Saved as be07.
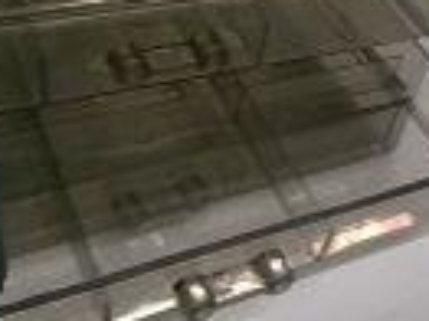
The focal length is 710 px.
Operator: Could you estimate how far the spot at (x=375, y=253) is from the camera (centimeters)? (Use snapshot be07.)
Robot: about 27.7 centimetres
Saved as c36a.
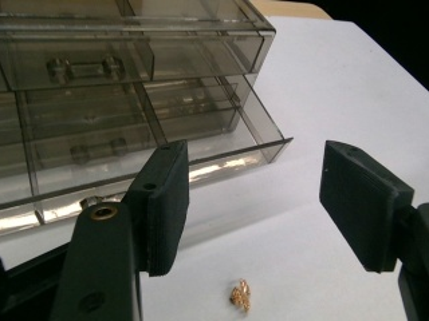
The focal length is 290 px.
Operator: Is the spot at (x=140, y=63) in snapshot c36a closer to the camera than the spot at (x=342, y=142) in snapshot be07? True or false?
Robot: true
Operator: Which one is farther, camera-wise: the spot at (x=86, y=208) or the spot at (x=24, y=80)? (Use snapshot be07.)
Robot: the spot at (x=86, y=208)
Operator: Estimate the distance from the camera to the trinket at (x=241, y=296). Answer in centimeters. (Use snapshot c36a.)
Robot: about 18.0 centimetres
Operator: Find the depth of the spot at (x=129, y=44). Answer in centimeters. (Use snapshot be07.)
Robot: about 21.2 centimetres
